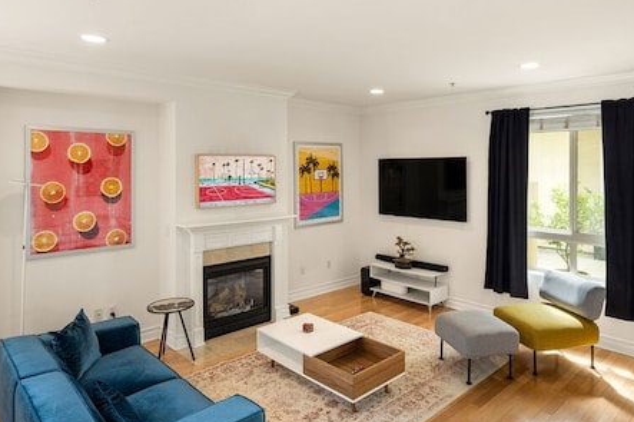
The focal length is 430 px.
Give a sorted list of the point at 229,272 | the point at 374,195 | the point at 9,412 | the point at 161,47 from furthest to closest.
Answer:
the point at 374,195
the point at 229,272
the point at 161,47
the point at 9,412

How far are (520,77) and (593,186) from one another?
4.30 feet

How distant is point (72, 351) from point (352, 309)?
3.21 metres

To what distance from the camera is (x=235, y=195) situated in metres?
4.68

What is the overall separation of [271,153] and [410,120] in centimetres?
199

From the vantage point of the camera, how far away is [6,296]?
3809mm

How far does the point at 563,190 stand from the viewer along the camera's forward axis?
4384mm

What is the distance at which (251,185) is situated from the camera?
4786 mm

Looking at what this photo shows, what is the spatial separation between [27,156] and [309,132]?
3135 millimetres

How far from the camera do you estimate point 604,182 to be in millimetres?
3889

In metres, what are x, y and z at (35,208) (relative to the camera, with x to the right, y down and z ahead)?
(-2.40, -0.04, 3.86)

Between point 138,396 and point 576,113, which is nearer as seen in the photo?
point 138,396

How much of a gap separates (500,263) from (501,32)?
9.27 feet

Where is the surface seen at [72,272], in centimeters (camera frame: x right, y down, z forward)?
(-220, 54, 411)

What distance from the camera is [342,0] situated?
2.18m

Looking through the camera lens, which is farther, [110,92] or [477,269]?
[477,269]

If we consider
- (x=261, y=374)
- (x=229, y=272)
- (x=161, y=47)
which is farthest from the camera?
(x=229, y=272)

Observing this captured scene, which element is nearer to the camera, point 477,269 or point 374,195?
point 477,269

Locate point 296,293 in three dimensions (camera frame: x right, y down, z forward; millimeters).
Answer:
(-248, 1072, 5863)

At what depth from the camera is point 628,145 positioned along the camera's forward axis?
3.70 metres

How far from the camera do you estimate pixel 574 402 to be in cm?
324

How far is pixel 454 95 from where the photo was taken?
16.5 ft

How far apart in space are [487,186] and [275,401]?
10.5 feet
